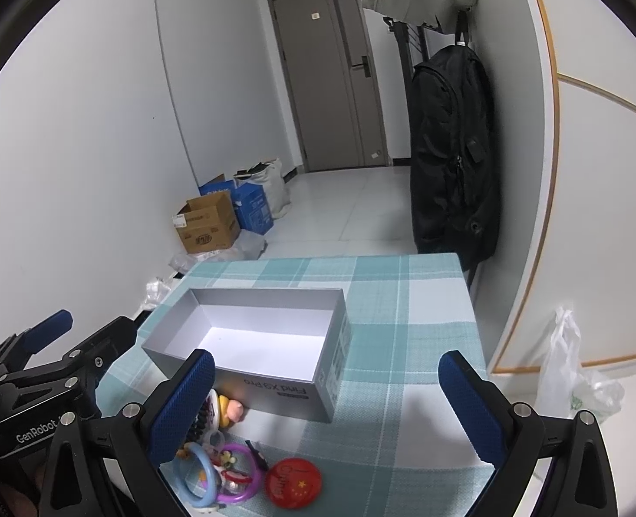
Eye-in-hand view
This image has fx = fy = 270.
From the camera, how far is the surface at (261, 302), in cm? Roughly is fine. Digits only. 26
In the actual world, the surface at (372, 361) is how far from the surface at (261, 302), in cm? Roughly is fine. Digits only. 12
Give me the depth of the surface at (374, 87). Report lengths in cm. Roughly is fine. Digits only. 199
